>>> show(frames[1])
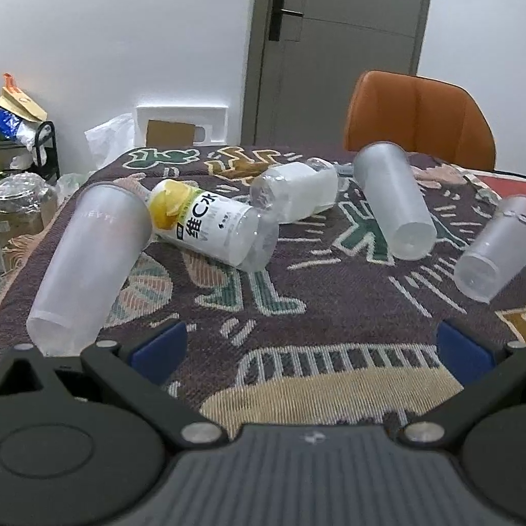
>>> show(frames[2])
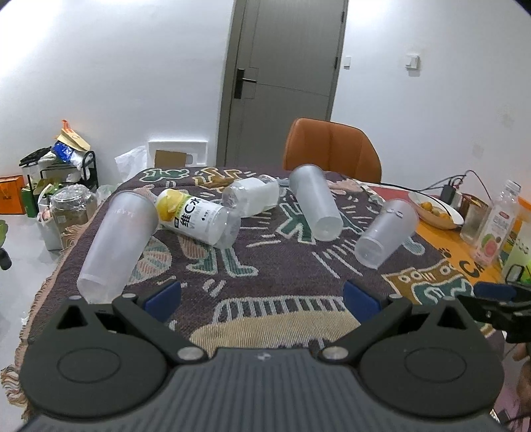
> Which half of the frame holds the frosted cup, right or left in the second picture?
Left.
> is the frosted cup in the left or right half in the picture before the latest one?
Left.
